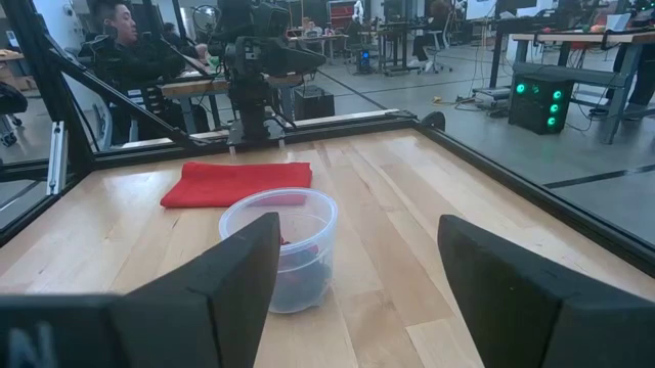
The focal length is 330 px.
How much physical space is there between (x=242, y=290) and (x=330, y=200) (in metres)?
0.247

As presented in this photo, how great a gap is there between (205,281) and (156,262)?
1.277 feet

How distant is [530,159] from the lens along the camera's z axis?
92.95 inches

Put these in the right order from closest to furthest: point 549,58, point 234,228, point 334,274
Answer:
point 234,228 < point 334,274 < point 549,58

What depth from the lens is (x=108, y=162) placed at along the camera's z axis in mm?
715

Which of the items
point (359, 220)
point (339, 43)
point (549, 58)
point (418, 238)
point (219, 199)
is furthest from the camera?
point (339, 43)

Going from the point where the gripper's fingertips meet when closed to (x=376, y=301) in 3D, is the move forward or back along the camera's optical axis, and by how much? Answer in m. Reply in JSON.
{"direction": "forward", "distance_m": 0.209}

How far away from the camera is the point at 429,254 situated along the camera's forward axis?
0.375 m

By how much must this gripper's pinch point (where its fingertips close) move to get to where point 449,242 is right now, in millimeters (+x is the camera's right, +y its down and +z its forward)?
(26, -1, -10)

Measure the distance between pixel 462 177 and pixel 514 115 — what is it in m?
3.129

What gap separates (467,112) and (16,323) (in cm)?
384.0

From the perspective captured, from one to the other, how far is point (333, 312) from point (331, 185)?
0.902 ft

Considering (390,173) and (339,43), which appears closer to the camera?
(390,173)

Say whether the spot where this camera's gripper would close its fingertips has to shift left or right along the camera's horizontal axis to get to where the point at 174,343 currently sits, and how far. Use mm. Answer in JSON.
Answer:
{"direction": "left", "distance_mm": 35}

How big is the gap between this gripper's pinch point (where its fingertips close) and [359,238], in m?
0.310

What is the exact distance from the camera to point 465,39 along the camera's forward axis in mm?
4392

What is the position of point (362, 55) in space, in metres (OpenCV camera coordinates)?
(0.478, -1.823, 4.635)

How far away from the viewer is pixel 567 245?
0.367 meters

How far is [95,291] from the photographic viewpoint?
35.8 centimetres

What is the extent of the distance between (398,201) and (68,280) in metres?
0.429

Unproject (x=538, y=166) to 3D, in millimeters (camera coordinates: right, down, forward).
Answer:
(1446, -134, 2263)

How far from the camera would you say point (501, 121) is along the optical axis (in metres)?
3.208

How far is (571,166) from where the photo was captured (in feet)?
7.271

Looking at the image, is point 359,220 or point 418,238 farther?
point 359,220

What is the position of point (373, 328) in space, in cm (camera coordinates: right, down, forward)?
(3.9, 12.6, 29.0)

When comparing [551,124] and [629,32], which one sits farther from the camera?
[551,124]

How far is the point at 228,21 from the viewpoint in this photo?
0.578 metres
